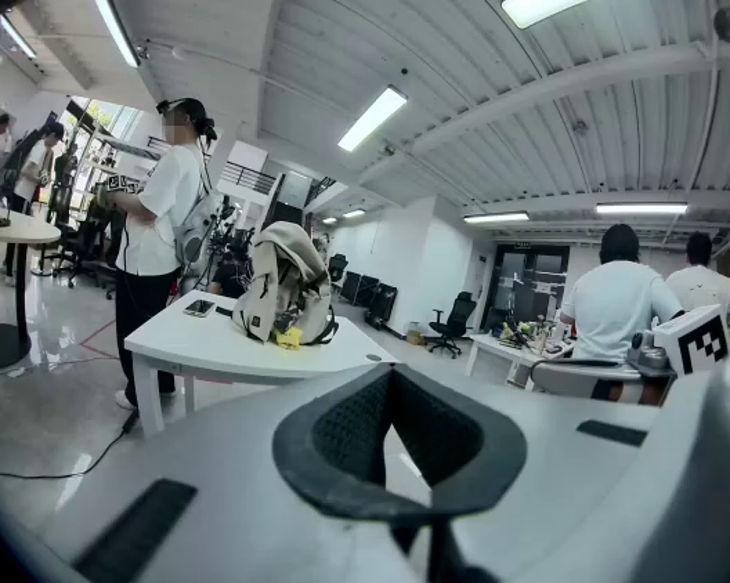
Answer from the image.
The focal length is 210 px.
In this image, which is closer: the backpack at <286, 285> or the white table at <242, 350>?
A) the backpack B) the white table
B) the white table
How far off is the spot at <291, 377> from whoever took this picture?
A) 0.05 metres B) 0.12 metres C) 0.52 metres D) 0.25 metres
C) 0.52 metres
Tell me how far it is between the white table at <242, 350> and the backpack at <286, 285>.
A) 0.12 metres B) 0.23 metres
B) 0.23 metres
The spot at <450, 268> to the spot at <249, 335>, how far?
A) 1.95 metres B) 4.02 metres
B) 4.02 metres
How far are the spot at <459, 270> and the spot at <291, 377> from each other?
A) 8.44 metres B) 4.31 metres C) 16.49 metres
B) 4.31 metres
